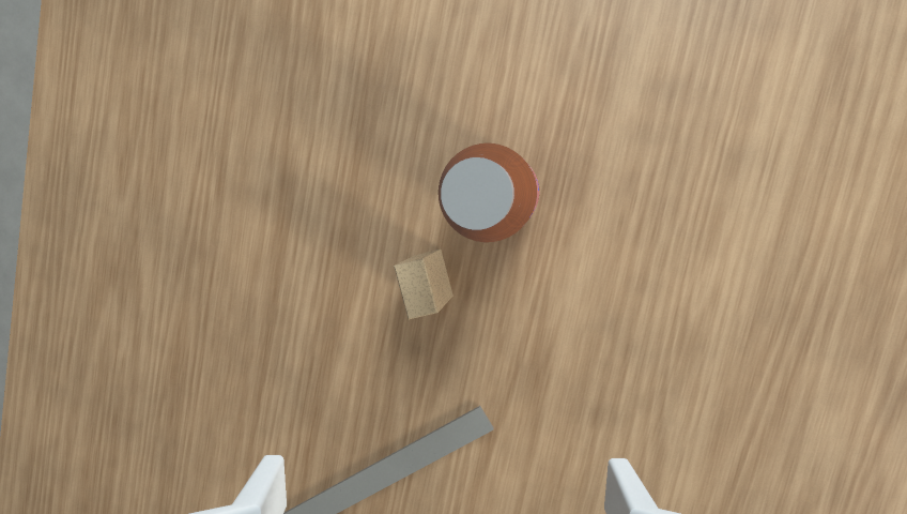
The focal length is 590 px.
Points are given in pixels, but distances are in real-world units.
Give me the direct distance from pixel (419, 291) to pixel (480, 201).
10.5 centimeters.
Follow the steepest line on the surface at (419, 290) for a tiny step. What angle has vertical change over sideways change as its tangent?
0 deg.
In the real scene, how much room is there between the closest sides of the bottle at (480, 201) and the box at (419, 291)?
3.0 centimeters.
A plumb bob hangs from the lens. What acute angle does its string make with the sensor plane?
79 deg.
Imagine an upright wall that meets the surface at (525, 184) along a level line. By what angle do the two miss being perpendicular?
68 deg.
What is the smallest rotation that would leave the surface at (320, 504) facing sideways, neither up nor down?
90 deg.
